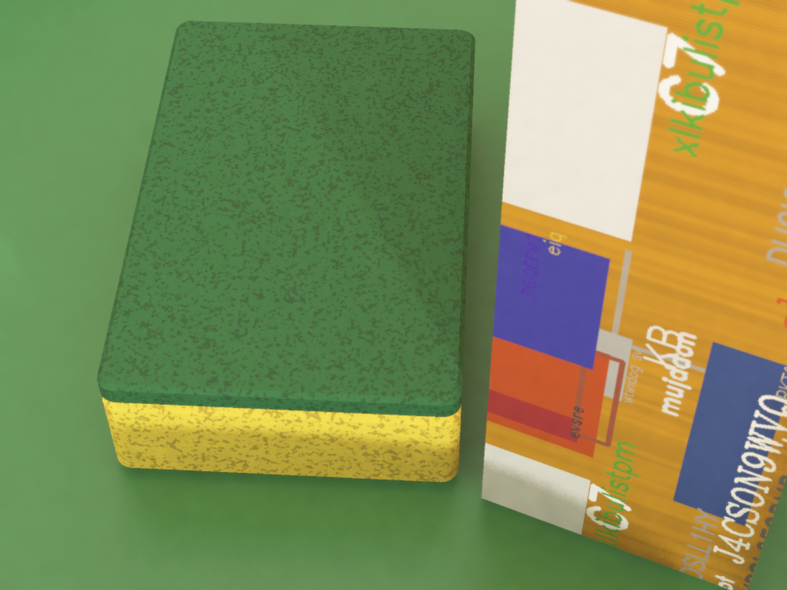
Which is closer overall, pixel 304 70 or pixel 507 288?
pixel 507 288

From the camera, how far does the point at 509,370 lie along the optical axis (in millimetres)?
285

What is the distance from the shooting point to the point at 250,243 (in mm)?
328

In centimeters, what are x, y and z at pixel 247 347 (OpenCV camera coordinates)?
(-3.0, 1.1, 31.0)

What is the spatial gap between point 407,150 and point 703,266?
4.58 inches

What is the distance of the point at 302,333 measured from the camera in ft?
1.025

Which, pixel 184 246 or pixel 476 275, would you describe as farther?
pixel 476 275

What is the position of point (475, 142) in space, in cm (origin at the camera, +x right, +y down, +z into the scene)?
(2.1, -3.9, 39.2)

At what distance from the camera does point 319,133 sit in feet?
1.148

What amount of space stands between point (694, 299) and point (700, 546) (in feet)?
0.236

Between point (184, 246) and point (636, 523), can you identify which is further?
point (184, 246)

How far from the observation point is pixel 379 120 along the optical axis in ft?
1.156

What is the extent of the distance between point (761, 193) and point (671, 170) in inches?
0.55

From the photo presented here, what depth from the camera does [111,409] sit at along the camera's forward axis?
310 mm

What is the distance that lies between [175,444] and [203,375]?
21 mm

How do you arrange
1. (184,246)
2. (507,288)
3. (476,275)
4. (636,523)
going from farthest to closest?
(476,275) > (184,246) > (636,523) > (507,288)

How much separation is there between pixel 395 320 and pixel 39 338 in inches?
3.54

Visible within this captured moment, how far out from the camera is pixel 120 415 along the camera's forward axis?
1.021 ft

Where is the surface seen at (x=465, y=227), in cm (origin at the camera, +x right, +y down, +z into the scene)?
(1.6, -1.5, 33.1)

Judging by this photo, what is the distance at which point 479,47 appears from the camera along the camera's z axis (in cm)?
41.5

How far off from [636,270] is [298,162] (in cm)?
11.5

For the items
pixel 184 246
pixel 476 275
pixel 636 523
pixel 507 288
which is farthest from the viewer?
pixel 476 275

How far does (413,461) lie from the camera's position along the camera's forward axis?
318 millimetres
